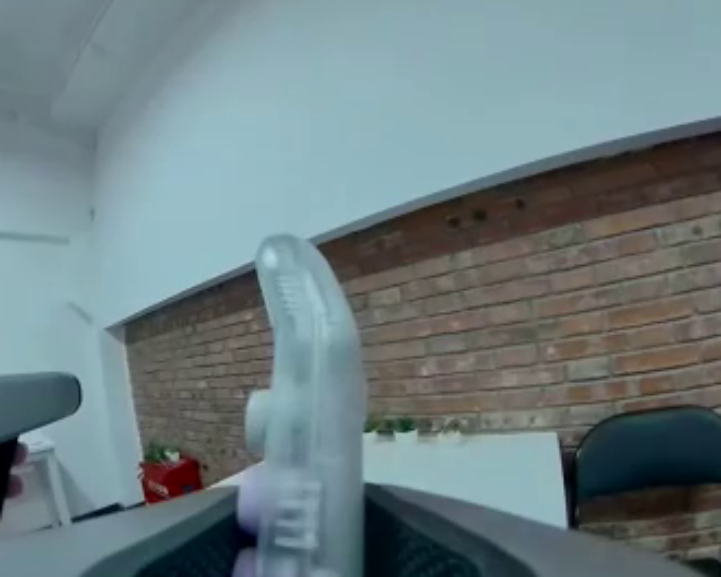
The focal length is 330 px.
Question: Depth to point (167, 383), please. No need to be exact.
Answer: 66 inches

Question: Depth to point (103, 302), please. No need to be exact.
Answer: 74 inches

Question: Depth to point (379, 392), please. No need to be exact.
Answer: 41 inches

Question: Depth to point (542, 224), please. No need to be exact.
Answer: 33 inches

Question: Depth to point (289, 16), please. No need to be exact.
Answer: 44 inches

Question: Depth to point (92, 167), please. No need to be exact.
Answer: 82 inches

